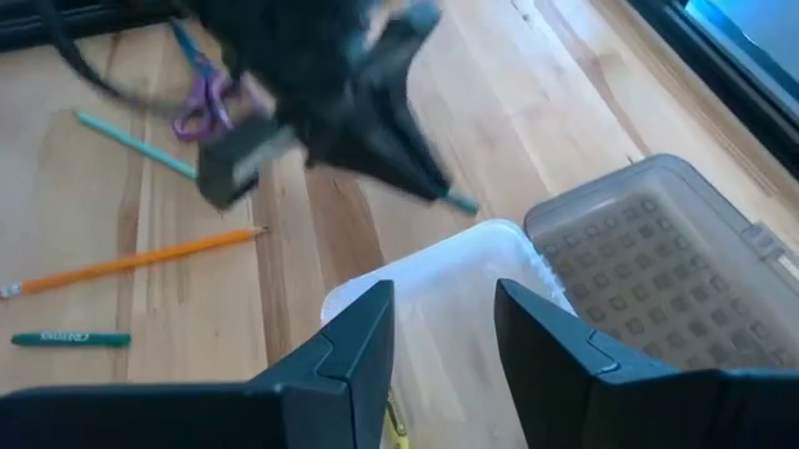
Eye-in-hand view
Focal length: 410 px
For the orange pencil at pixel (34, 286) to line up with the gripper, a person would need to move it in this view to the right.
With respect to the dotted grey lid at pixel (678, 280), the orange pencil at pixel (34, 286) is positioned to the left in the frame.
